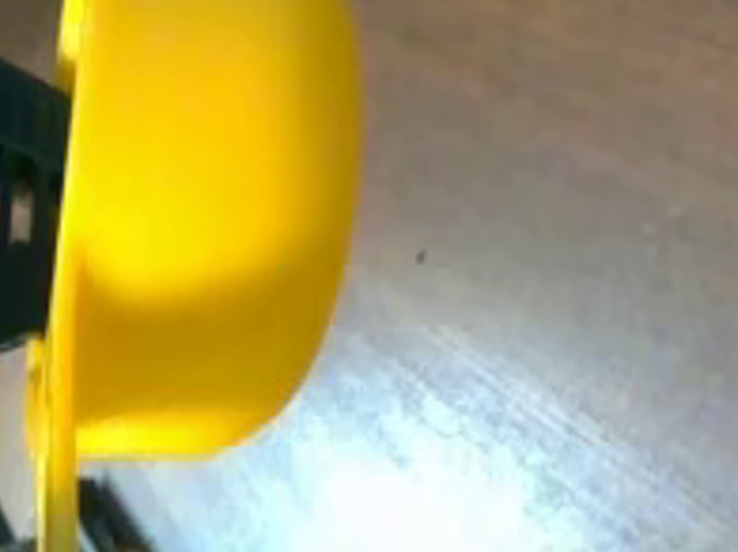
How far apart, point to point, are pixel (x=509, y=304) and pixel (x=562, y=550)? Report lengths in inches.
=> 2.8 inches
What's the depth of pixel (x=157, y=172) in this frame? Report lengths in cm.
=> 9.9 centimeters
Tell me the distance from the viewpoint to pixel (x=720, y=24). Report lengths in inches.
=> 13.6 inches
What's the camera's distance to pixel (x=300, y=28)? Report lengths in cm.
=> 10.6 centimeters
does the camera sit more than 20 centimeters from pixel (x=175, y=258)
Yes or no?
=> No
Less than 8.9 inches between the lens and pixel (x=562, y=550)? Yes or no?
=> No
